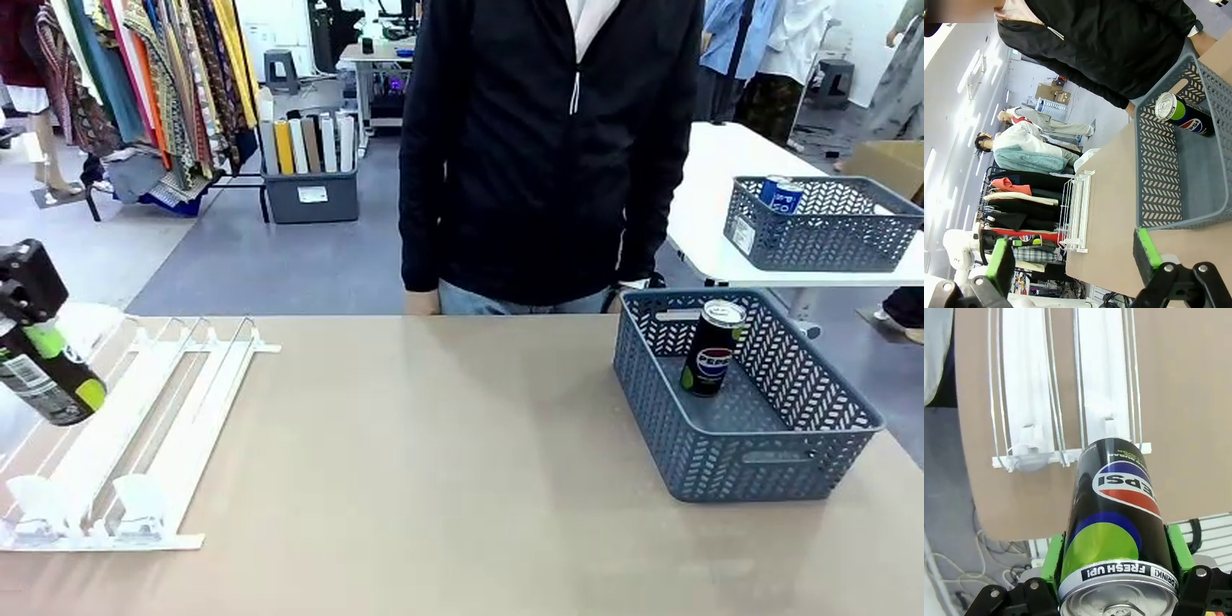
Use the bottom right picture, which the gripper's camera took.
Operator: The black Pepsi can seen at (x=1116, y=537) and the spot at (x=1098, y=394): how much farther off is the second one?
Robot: 28.2 cm.
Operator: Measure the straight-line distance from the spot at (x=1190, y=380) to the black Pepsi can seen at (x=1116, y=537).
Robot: 36.2 cm.
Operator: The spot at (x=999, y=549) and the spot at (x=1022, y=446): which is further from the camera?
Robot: The spot at (x=999, y=549).
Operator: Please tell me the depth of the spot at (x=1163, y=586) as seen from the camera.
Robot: 9.2 cm.
